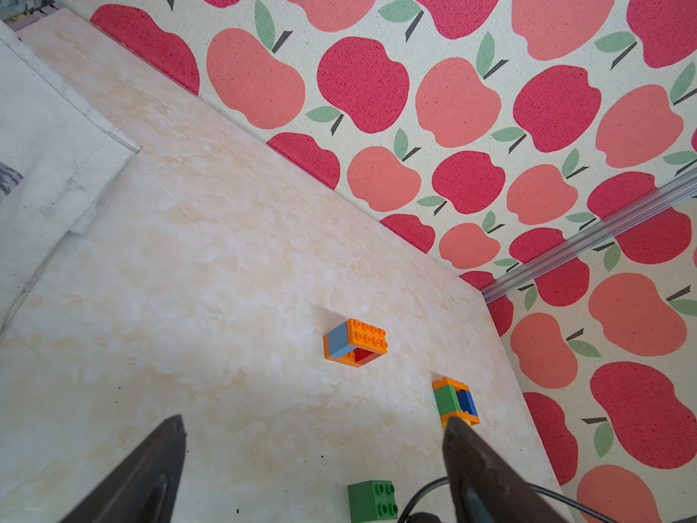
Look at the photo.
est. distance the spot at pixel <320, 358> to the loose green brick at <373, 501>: 0.156 metres.
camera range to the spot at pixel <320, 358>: 0.437 metres.
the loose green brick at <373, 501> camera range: 0.345 metres.
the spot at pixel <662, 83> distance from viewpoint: 0.662 metres.
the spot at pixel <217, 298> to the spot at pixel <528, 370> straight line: 0.865 metres.
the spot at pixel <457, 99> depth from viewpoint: 0.632 metres.
